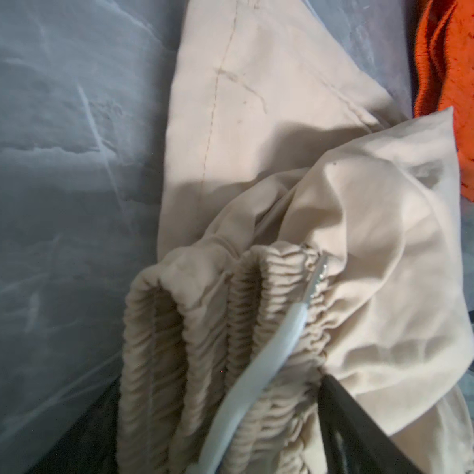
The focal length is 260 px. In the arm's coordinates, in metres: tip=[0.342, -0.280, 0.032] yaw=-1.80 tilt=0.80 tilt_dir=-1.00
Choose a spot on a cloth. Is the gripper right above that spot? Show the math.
Cloth: pixel (286, 188)
Spot straight below the gripper: (225, 393)
Error right in the image: about 0.035 m
Error up in the image: about 0.075 m
Image right, in the arm's axes = (cos(yaw), sin(yaw)) = (cos(-1.80), sin(-1.80)) = (-0.227, -0.974)
Image up, in the arm's axes = (-sin(yaw), cos(yaw)) = (0.974, -0.227)
Move = error right * image right + error up * image up = 0.035 * (-0.227, -0.974) + 0.075 * (0.974, -0.227) = (0.065, -0.051) m
New position = tip + move = (0.342, -0.280) + (0.065, -0.051) = (0.407, -0.331) m
Length of the move = sqrt(0.065^2 + (-0.051)^2) = 0.083 m
Lined up (within 0.02 m)? 0.083 >= 0.02, so no
